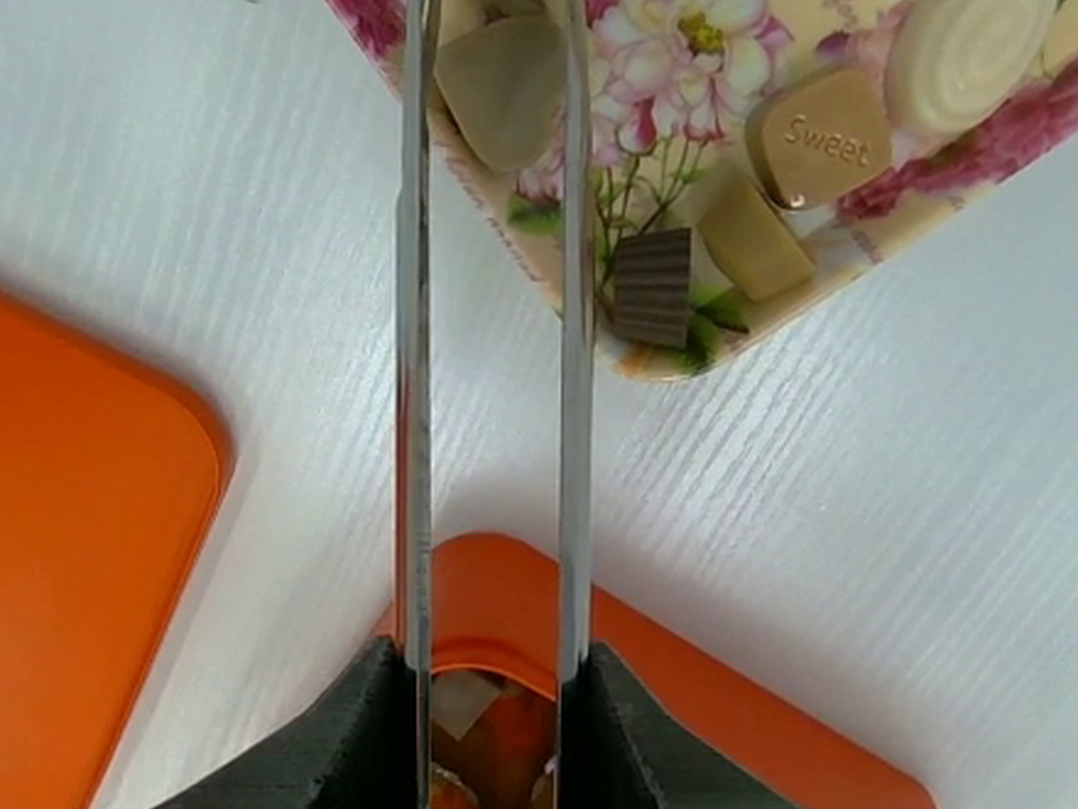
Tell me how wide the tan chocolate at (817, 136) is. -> 2.7 centimeters
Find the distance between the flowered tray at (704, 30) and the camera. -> 19.9 centimeters
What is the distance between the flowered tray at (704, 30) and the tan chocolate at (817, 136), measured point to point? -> 3.2 centimeters
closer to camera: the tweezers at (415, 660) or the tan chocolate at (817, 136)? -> The tweezers
